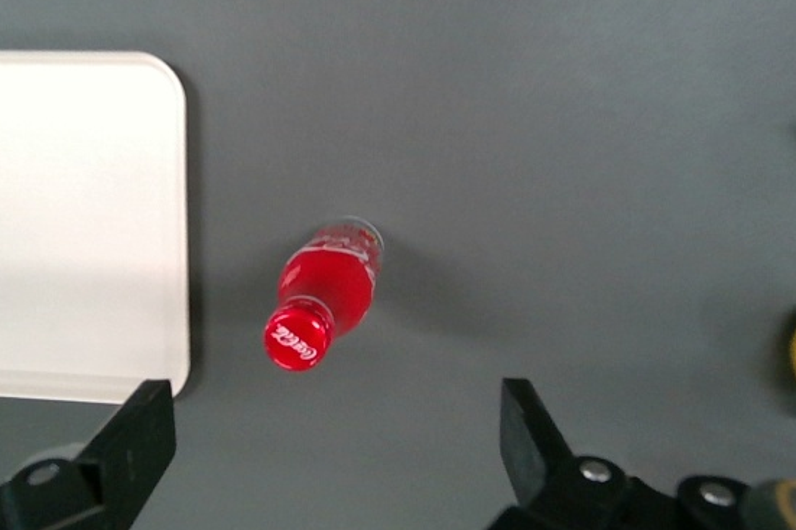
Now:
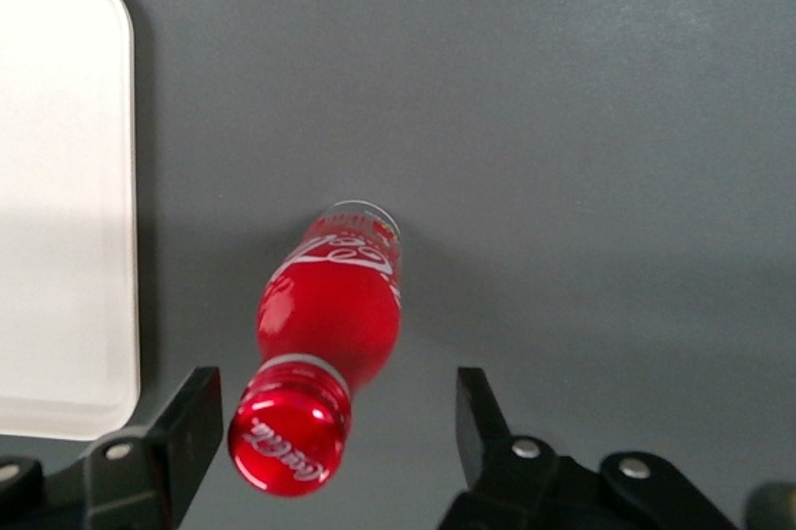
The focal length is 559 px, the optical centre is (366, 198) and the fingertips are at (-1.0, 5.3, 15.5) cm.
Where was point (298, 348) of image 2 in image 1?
[302, 293]
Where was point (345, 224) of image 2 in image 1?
[338, 230]
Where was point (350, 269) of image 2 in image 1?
[337, 254]
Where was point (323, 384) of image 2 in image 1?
[317, 307]
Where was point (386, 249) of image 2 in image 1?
[366, 246]
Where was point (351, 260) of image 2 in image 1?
[338, 249]
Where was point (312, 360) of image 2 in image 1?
[311, 298]
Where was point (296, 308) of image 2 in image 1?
[301, 272]
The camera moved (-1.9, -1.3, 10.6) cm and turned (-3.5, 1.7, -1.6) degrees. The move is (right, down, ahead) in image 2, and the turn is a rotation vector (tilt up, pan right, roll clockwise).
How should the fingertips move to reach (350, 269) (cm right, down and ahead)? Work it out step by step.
Same point in image 1: (337, 254)
Lens distortion: small
Corrected for the turn = (337, 254) rotated by (3.5, -1.7, 1.6) degrees = (319, 219)
Shift in y = 219 − 269 = -50 px
Pixels from centre = 219 − 198 = 21 px
Depth = (focal length × move down − pixels from centre × move ahead) / shift = (559 × (-1.3) − 21 × 10.6) / (-50) = (-726.7 − 222.6) / (-50) = -949.3 / (-50) = 19.0 cm
Right of the camera = (x − centre x) × depth / focal length = (350 − 366) × 19.0 / 559 = -0.5 cm
Down from the camera = (y − centre y) × depth / focal length = (269 − 198) × 19.0 / 559 = 2.4 cm
Offset = (right, down, depth) − fingertips = (-0.5, 2.4, 19.0) − (-1.0, 5.3, 15.5) = (0.5, -2.9, 3.5) cm
Between the fingers? no
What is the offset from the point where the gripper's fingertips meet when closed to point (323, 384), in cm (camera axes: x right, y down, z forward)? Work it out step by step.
Same point in image 1: (317, 307)
Lens distortion: small
Corrected for the turn = (317, 307) rotated by (3.5, -1.7, 1.6) degrees = (298, 271)
Shift in y = 271 − 384 = -113 px
Pixels from centre = 271 − 198 = 73 px
Depth = (focal length × move down − pixels from centre × move ahead) / shift = (559 × (-1.3) − 73 × 10.6) / (-113) = (-726.7 − 773.8) / (-113) = -1500.5 / (-113) = 13.3 cm
Right of the camera = (x − centre x) × depth / focal length = (323 − 366) × 13.3 / 559 = -1.0 cm
Down from the camera = (y − centre y) × depth / focal length = (384 − 198) × 13.3 / 559 = 4.4 cm
Offset = (right, down, depth) − fingertips = (-1.0, 4.4, 13.3) − (-1.0, 5.3, 15.5) = (0.0, -0.9, -2.2) cm
Between the fingers? maybe
